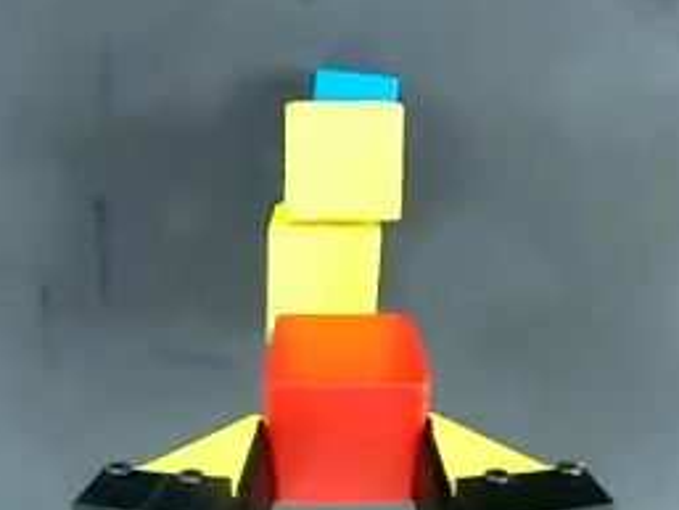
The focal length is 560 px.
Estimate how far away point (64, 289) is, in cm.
23.8
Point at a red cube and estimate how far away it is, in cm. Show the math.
Pixel: (344, 408)
Edges: (265, 409), (429, 409)
Apparent span = 429 - 265 = 164 px
Physical span ≈ 3.1 cm
Depth = focal length × physical span / apparent span = 560 × 3.1 / 164 = 10.6 cm
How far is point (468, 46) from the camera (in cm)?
22.4
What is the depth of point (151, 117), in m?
0.224
